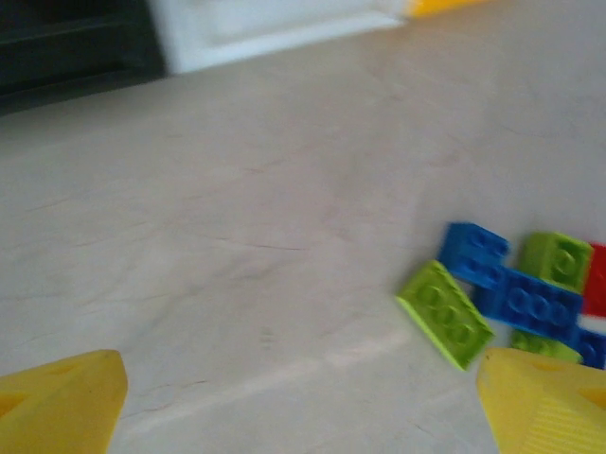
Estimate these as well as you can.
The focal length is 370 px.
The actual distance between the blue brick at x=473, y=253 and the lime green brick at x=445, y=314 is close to 4.0 centimeters.
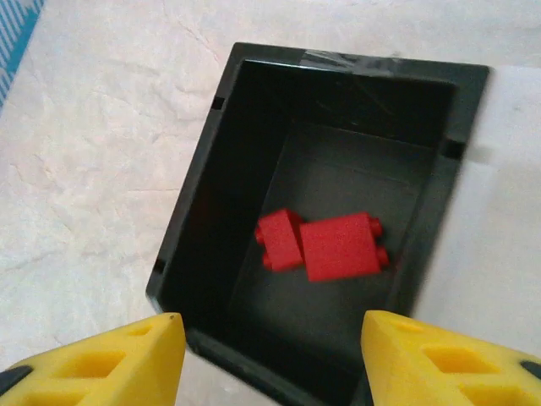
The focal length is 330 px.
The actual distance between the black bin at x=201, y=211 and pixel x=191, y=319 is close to 6.7 centimeters.
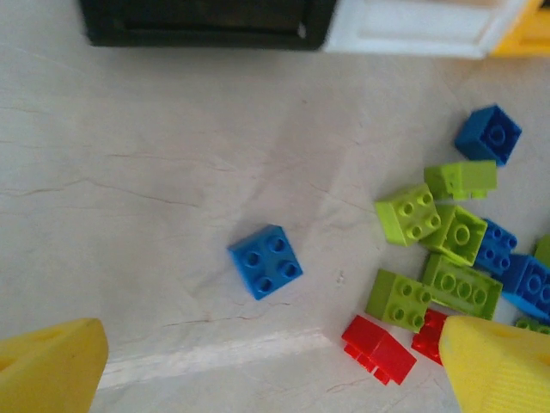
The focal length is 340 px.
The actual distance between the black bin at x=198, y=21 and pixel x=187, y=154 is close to 6.8 centimeters.
